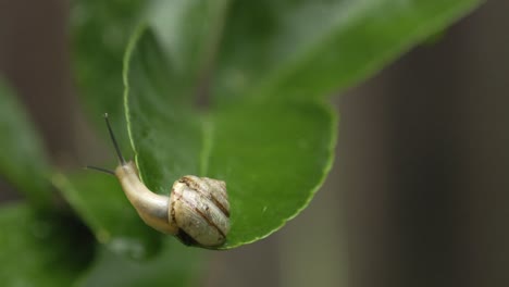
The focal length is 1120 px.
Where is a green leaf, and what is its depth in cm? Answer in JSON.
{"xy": [230, 146], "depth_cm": 19.7}
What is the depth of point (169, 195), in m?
0.171
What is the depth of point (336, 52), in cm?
23.0
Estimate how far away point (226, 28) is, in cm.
23.9
